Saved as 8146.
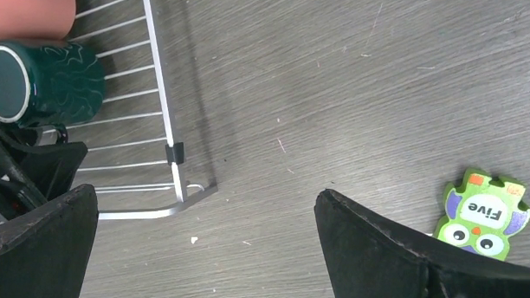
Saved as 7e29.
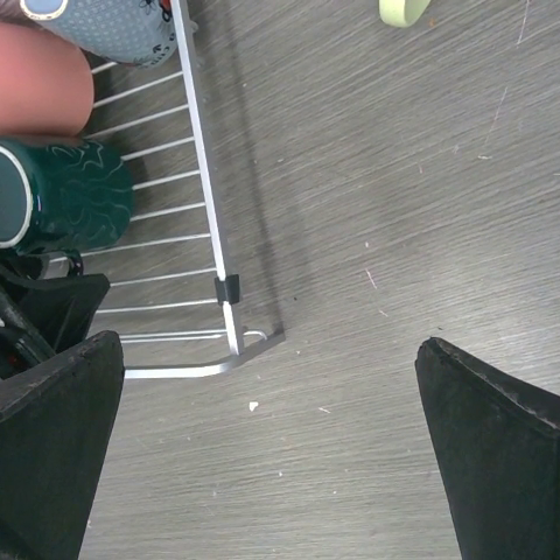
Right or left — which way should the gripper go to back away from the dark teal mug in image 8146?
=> right
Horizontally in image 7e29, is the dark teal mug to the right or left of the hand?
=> left
